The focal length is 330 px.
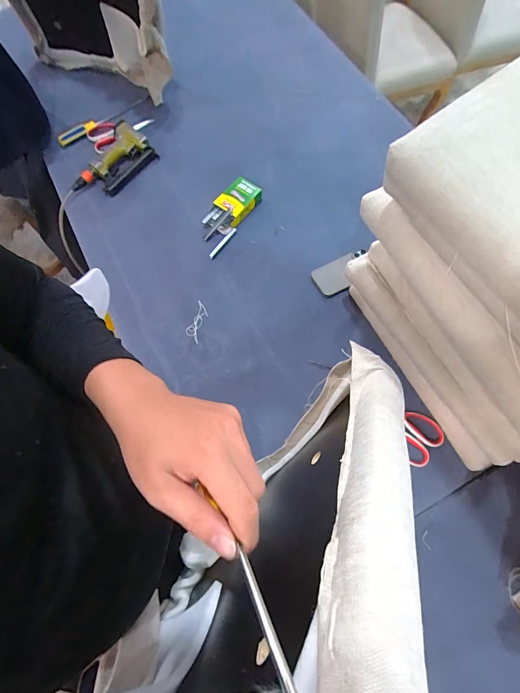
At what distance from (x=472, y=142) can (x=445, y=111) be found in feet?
0.19

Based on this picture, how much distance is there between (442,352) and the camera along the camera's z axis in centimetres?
58.7

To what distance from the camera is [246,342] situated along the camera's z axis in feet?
2.50

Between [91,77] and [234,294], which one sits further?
[91,77]

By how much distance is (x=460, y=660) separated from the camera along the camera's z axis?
1.784ft

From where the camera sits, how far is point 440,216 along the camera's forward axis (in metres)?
0.39

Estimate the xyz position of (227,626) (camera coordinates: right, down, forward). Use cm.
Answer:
(-3.6, 31.2, 37.2)

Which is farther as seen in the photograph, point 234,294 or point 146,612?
point 234,294

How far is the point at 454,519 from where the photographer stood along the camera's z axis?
2.093 ft

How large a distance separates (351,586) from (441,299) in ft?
1.32

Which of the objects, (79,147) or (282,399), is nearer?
(282,399)

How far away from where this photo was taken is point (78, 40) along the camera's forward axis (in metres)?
1.01

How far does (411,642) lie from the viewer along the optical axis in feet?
0.62

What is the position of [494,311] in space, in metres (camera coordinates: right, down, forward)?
(0.285, -0.043, 0.407)

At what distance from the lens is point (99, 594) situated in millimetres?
332

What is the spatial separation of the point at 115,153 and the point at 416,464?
3.591ft

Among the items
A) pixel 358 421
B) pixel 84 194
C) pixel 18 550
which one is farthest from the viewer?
pixel 84 194

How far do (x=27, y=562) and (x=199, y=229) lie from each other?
77.3 centimetres

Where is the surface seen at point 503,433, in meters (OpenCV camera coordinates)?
(0.395, 0.141, 0.542)

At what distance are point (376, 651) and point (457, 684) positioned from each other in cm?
57.1

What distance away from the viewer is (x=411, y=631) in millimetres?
196

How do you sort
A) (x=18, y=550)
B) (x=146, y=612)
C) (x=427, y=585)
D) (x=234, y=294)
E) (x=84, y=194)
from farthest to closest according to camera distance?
(x=84, y=194), (x=234, y=294), (x=427, y=585), (x=146, y=612), (x=18, y=550)

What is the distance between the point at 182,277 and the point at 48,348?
21.19 inches
